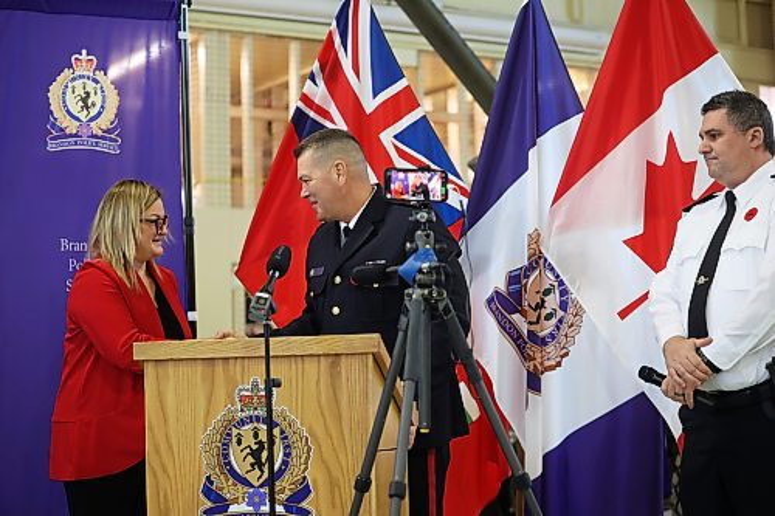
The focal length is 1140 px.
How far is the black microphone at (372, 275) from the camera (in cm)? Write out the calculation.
Edge pixels: (350, 274), (398, 274)
Physical size across the view ≈ 11.4 cm
Size in pixels = 398 − 350 = 48 px
Depth = focal length × physical size ÷ size in pixels = 1140 × 11.4 ÷ 48 = 270.8 cm
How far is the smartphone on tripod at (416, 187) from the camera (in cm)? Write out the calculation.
Edge pixels: (384, 184), (448, 184)
Physical size across the view ≈ 15.5 cm
Size in pixels = 448 − 384 = 64 px
Depth = focal length × physical size ÷ size in pixels = 1140 × 15.5 ÷ 64 = 276.1 cm
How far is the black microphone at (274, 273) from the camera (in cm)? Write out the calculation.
Edge pixels: (283, 244), (257, 322)
Physical size across the view ≈ 18.4 cm
Size in pixels = √((283 − 257)² + (322 − 244)²) = 82 px
Depth = focal length × physical size ÷ size in pixels = 1140 × 18.4 ÷ 82 = 255.8 cm
